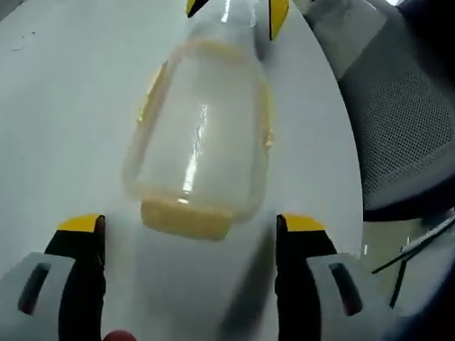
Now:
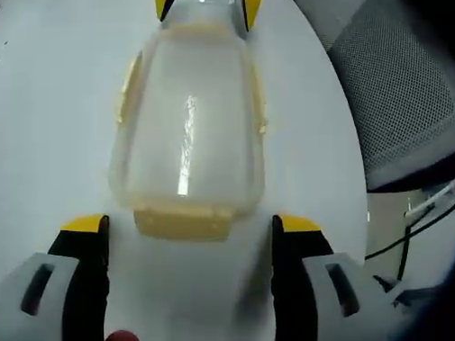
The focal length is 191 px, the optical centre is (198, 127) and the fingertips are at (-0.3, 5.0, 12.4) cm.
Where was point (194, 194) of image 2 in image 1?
[199, 193]
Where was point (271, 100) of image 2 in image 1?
[279, 117]
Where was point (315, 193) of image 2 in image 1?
[314, 205]
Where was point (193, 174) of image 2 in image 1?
[200, 174]
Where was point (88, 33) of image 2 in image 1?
[117, 36]
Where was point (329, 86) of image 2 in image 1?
[335, 111]
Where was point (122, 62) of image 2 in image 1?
[144, 67]
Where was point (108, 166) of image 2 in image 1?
[123, 159]
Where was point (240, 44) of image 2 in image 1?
[256, 65]
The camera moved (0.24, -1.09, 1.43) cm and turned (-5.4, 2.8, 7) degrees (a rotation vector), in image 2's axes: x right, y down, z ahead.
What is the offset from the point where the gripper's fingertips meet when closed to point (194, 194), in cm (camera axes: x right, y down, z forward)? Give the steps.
Same point in image 1: (199, 193)
Lens distortion: small
Corrected for the turn = (199, 193) rotated by (5.4, -2.8, -7) degrees = (197, 173)
Parallax in y = 173 - 194 = -21 px
Pixels from centre = 173 - 127 = 46 px
Depth = (focal length * move down - pixels from centre * move ahead) / parallax = (191 * (-1.09) - 46 * 1.43) / (-21) = (-208.19 - 65.78) / (-21) = -273.97 / (-21) = 13.0 cm
Right of the camera = (x - centre x) * depth / focal length = (194 - 198) * 13.0 / 191 = -0.3 cm
Down from the camera = (y - centre y) * depth / focal length = (194 - 127) * 13.0 / 191 = 4.6 cm
Offset = (right, down, depth) - fingertips = (-0.3, 4.6, 13.0) - (-0.3, 5.0, 12.4) = (0.0, -0.4, 0.6) cm
Would the fingertips close on that exact spot? maybe
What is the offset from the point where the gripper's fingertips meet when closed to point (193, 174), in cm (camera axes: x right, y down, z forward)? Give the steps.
Same point in image 1: (200, 174)
Lens distortion: small
Corrected for the turn = (200, 174) rotated by (5.4, -2.8, -7) degrees = (195, 155)
Parallax in y = 155 - 174 = -19 px
Pixels from centre = 155 - 127 = 28 px
Depth = (focal length * move down - pixels from centre * move ahead) / parallax = (191 * (-1.09) - 28 * 1.43) / (-19) = (-208.19 - 40.04) / (-19) = -248.23 / (-19) = 13.1 cm
Right of the camera = (x - centre x) * depth / focal length = (193 - 198) * 13.1 / 191 = -0.3 cm
Down from the camera = (y - centre y) * depth / focal length = (174 - 127) * 13.1 / 191 = 3.2 cm
Offset = (right, down, depth) - fingertips = (-0.3, 3.2, 13.1) - (-0.3, 5.0, 12.4) = (0.0, -1.8, 0.7) cm
Would the fingertips close on that exact spot? maybe
